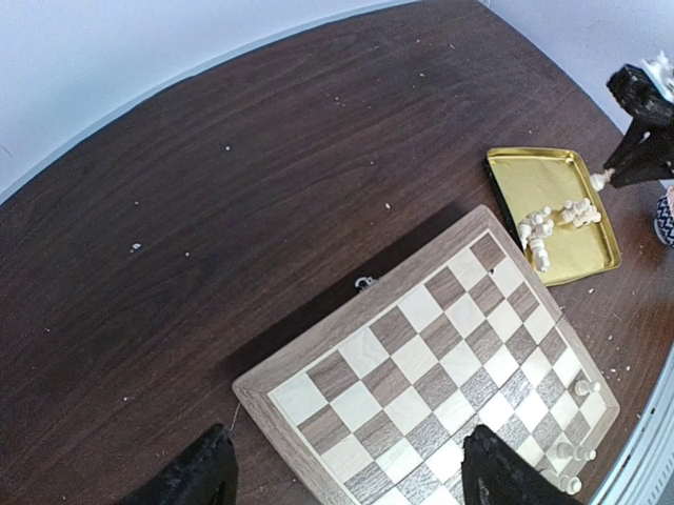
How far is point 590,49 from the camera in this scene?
1.620 feet

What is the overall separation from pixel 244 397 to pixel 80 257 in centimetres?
22.0

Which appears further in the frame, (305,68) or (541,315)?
(305,68)

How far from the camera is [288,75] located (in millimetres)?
397

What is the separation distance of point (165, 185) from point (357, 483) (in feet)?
1.07

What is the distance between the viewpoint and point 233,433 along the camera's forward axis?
26.2 centimetres

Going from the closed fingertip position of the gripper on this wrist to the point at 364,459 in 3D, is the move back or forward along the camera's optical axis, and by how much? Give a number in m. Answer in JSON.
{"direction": "forward", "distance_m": 0.153}

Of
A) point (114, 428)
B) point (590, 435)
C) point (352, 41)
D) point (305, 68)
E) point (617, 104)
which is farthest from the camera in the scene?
point (617, 104)

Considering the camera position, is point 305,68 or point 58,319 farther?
point 305,68

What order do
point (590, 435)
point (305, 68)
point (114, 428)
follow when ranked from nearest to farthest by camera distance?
point (114, 428) → point (590, 435) → point (305, 68)

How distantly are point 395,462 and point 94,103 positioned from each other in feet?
1.63

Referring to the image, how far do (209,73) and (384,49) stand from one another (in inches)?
9.63

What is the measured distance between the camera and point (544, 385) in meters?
0.29

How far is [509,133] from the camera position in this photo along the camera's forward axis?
42.3cm

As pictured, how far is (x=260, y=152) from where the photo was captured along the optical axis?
1.157 ft

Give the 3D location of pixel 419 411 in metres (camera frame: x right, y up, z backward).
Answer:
(0.059, -0.119, -0.265)

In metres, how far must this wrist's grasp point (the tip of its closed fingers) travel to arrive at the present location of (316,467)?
0.18

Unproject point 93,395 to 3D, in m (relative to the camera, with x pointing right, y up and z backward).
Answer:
(-0.227, -0.118, -0.248)

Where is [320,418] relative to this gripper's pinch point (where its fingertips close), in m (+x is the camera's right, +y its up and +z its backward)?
(-0.021, -0.064, -0.158)

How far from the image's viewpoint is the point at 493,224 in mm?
330

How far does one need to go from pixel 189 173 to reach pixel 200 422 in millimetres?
241

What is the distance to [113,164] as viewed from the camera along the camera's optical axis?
323 millimetres

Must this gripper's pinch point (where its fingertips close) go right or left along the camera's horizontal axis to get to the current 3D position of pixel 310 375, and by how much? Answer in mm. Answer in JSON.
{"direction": "left", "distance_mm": 29}

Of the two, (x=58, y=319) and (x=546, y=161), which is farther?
(x=546, y=161)

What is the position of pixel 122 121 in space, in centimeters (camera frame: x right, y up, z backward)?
(-26.7, 16.9, -34.3)

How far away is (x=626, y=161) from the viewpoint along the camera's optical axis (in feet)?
0.79

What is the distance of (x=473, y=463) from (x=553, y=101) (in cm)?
59.1
